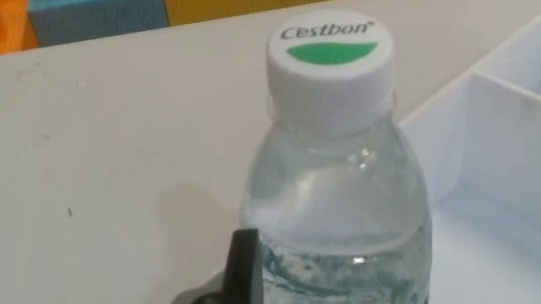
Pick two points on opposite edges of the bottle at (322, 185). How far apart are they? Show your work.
Real size ~ 5.0 cm
Endpoints: (247, 185), (424, 185)
Size in pixels = 424 - 247 = 177 px
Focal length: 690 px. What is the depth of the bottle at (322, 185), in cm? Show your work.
Depth = focal length * real size / size in pixels = 690 * 5.0 / 177 = 19.5 cm
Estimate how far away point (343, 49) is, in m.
0.162
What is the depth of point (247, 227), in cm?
19.5
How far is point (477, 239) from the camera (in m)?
0.352
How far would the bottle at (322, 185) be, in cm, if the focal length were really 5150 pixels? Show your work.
Depth = focal length * real size / size in pixels = 5150 * 5.0 / 177 = 145.5 cm
